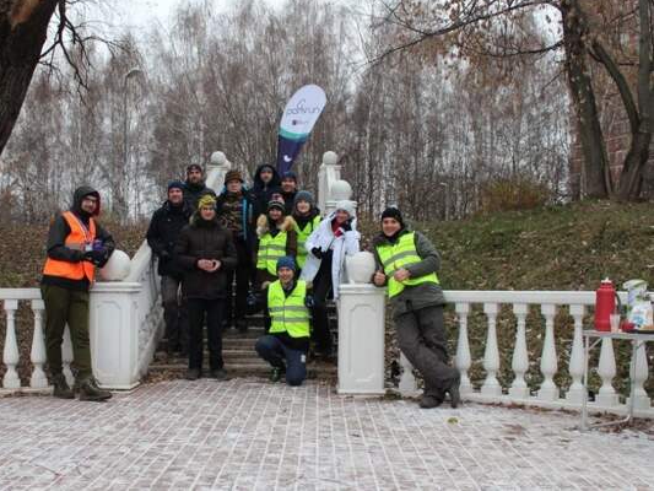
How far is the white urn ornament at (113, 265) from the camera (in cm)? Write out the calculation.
Edges: (98, 270), (130, 270)
True size ≈ 30.9 cm
Size in pixels = 130 - 98 = 32 px
Focal length ≈ 720 px
Distance from the camera = focal length × true size / size in pixels = 720 × 30.9 / 32 = 695.2 cm
